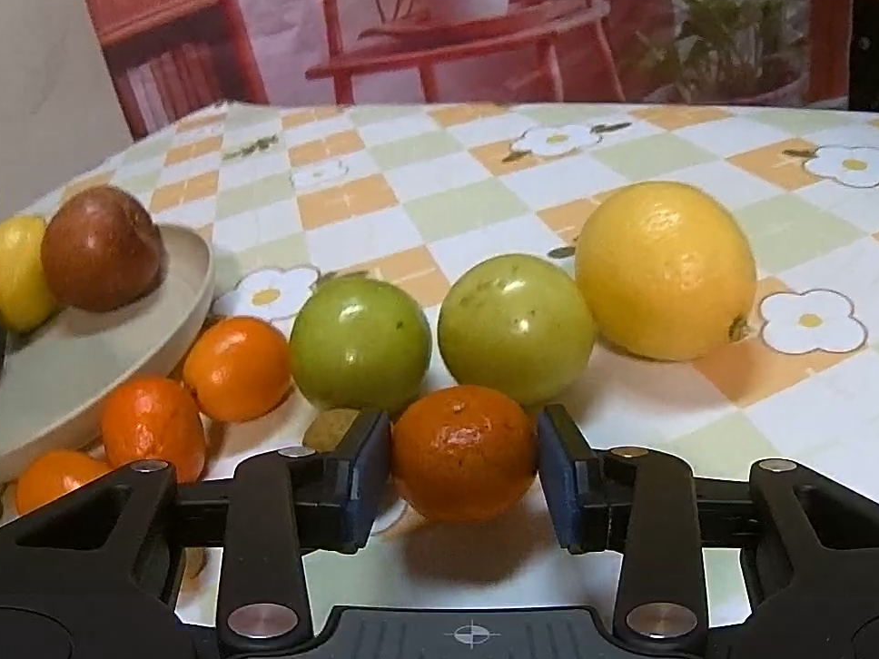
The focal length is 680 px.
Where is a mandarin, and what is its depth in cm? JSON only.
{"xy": [464, 453], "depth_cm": 13.7}
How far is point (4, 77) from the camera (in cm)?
105.5
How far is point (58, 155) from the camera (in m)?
1.15
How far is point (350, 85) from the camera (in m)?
0.94
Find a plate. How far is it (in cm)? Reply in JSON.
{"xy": [42, 401], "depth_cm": 25.4}
